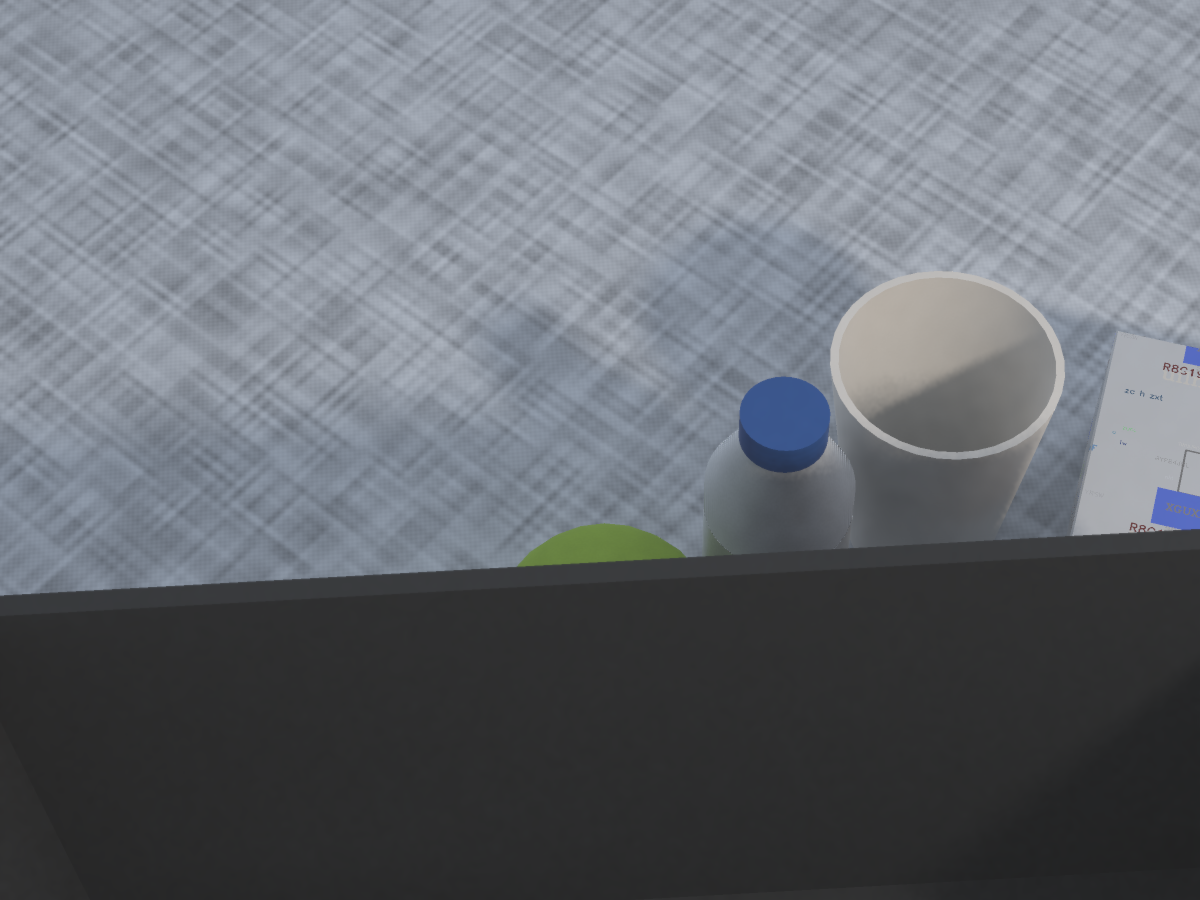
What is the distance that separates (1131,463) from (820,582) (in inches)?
9.44

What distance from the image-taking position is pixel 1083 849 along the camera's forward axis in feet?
2.65

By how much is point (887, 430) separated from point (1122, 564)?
0.26m

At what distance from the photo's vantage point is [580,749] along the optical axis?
72.7 cm

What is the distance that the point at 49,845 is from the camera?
74.7cm

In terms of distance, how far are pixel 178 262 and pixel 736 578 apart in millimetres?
425

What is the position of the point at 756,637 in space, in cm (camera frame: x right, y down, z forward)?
(4.5, 5.4, 67.5)

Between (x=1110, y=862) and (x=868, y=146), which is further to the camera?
(x=868, y=146)

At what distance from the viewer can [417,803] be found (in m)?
0.75

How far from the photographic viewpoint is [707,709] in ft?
2.33

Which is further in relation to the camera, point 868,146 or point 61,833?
point 868,146

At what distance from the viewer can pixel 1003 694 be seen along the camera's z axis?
71.1 centimetres

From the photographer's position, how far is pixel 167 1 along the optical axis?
108.1 cm

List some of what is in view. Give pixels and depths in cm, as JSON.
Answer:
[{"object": "cup", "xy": [940, 396], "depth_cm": 89.5}]

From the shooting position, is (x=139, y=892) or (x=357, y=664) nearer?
(x=357, y=664)

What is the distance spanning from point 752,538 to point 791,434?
4.5 cm

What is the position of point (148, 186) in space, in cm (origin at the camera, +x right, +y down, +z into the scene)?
(-19.6, -11.4, 101.9)

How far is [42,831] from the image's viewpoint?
0.74m
